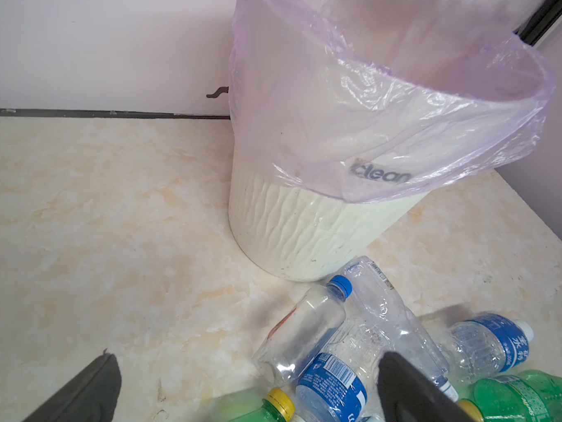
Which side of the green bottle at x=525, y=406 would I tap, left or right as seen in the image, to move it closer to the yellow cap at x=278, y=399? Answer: Right.
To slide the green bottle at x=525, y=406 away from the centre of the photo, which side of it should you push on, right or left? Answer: Left.
